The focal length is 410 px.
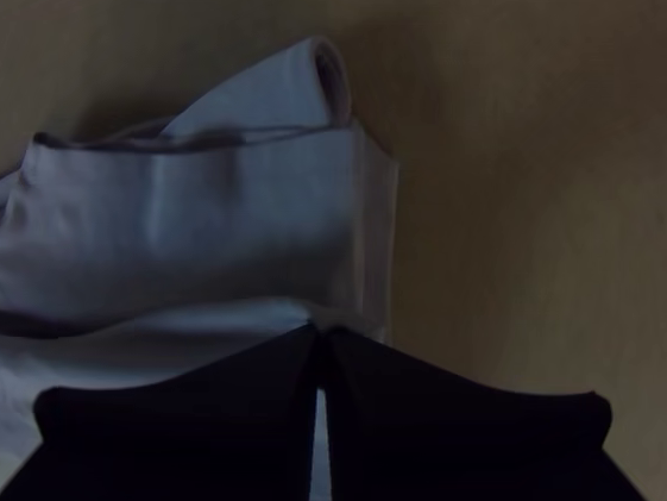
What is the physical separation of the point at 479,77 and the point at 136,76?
164 millimetres

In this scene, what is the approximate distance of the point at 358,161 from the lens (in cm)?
13.0

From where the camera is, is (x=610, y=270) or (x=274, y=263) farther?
(x=610, y=270)

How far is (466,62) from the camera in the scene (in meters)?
0.163

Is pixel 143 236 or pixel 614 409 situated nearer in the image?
pixel 143 236

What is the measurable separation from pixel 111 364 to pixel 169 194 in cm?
7.5

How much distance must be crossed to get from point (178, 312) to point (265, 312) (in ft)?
0.118

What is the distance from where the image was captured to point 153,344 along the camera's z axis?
0.483ft

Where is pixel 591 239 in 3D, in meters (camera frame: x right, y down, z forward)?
(0.123, -0.003, 0.168)

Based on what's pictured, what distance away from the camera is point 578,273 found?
0.556ft

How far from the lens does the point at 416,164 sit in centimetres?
16.9

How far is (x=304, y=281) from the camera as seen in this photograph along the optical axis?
140 mm

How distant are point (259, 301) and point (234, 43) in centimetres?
11.9

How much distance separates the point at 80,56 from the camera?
0.173m

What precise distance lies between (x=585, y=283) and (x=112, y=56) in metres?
0.263

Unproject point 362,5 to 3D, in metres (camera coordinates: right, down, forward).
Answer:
(0.014, -0.112, 0.163)

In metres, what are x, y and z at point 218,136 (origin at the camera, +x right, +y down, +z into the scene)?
(-0.041, -0.040, 0.137)

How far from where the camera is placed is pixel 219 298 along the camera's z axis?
14.8cm

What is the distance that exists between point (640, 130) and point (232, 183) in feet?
0.652

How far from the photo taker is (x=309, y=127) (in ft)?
0.428

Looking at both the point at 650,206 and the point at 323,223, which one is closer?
the point at 323,223
